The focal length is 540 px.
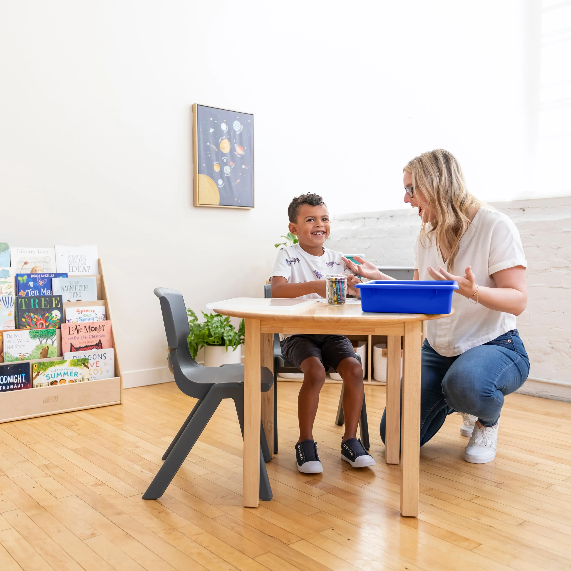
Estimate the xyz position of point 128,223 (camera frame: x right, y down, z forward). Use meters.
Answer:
(-0.97, -0.38, 3.36)

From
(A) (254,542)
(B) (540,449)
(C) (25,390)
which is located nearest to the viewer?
(A) (254,542)

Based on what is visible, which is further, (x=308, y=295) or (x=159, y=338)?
(x=159, y=338)

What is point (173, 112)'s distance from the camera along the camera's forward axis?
11.5 feet

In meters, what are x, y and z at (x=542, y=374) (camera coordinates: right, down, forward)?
(1.47, 0.51, 3.10)

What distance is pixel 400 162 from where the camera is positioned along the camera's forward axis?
4.21 metres

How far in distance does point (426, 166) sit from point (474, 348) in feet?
2.26

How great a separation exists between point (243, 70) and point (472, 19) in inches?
63.3

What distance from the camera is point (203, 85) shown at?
362 cm

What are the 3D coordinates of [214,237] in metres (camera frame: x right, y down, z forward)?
(-0.49, -0.33, 3.75)

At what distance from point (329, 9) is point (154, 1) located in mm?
1534

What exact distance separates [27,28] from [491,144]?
287 centimetres

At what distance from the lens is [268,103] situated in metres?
3.99

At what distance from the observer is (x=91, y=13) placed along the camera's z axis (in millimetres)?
3139

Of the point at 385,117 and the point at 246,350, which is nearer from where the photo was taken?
the point at 246,350

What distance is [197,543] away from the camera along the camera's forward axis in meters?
1.45

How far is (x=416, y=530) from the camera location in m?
1.52

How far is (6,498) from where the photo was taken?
175 cm

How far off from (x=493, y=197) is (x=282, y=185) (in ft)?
4.93

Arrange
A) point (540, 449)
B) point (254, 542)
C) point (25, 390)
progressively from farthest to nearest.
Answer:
point (25, 390)
point (540, 449)
point (254, 542)

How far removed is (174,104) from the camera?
3.50m

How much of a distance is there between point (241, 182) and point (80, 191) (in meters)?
1.12

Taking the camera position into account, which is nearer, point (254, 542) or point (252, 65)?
point (254, 542)
